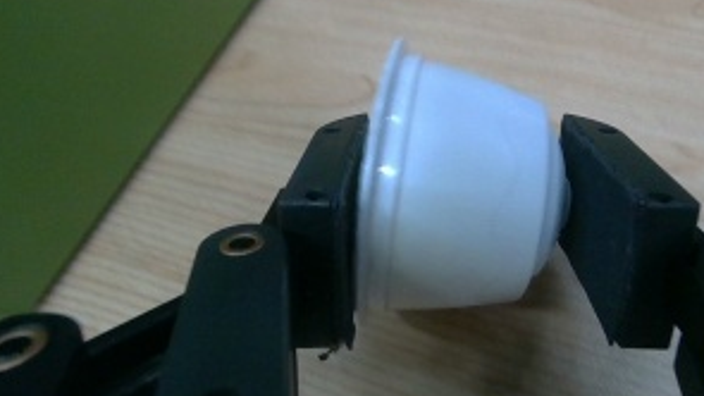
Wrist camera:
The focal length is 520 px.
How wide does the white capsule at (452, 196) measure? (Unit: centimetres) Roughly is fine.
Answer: Close to 3 centimetres.
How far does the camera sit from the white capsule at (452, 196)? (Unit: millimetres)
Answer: The white capsule at (452, 196) sits about 78 millimetres away.
